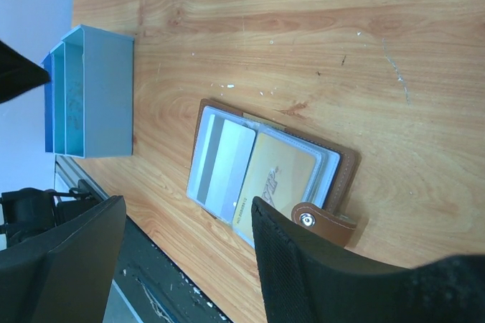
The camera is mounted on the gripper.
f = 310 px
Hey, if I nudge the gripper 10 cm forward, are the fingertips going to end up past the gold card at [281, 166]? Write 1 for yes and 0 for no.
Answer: 1
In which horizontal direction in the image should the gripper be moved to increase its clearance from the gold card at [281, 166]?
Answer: left
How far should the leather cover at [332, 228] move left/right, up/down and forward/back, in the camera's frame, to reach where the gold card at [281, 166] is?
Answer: 2.1 cm to the left, 3.8 cm up, 3.7 cm forward
